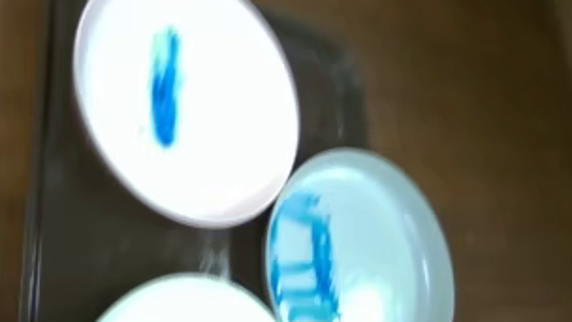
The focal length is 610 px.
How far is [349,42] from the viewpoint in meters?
0.581

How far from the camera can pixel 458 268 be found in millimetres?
610

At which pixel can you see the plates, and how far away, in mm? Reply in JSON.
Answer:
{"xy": [185, 87], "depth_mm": 422}

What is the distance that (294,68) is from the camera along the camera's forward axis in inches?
20.27

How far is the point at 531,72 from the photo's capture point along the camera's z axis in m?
0.850

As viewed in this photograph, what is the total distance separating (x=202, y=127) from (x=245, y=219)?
7.2 cm

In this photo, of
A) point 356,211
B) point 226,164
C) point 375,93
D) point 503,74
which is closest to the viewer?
point 226,164

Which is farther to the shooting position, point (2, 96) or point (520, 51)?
point (520, 51)

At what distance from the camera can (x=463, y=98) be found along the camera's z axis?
0.705 metres

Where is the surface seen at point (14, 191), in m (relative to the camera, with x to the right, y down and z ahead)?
(-0.150, 0.017, 0.320)

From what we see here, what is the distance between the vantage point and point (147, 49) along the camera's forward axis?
15.90 inches

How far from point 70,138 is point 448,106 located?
0.445m

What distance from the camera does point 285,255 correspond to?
1.468ft

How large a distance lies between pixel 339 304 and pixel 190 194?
154mm

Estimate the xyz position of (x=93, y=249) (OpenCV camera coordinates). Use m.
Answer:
(-0.113, 0.052, 0.345)

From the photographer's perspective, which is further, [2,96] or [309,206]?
[309,206]

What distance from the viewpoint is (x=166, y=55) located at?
0.415m

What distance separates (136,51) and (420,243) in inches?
11.38
